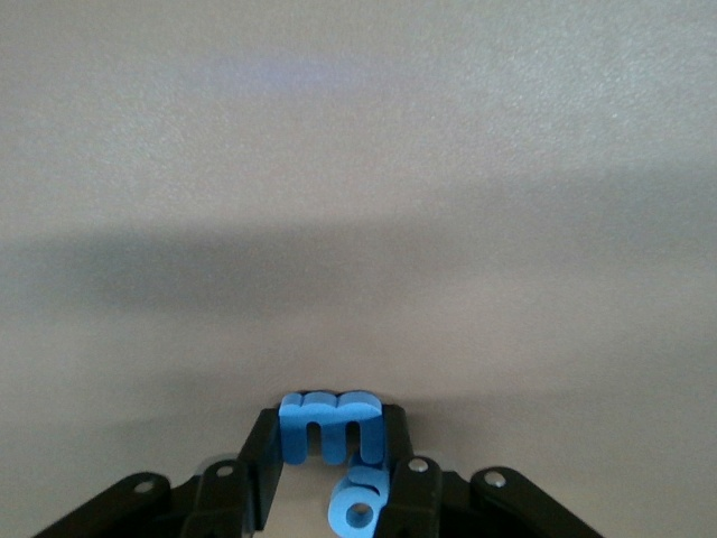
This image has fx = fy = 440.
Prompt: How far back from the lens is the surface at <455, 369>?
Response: 15.3 cm

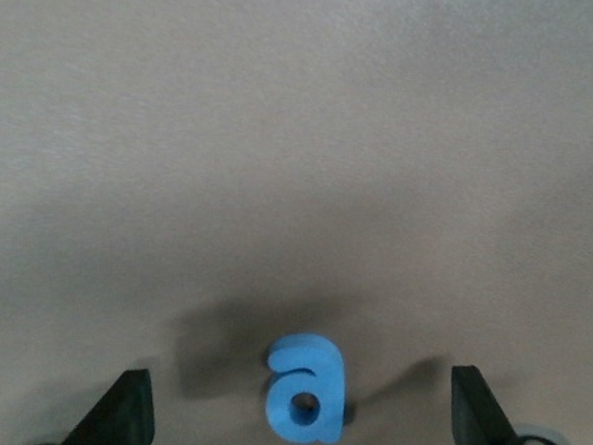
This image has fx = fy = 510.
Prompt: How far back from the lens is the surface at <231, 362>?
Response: 16.5 cm

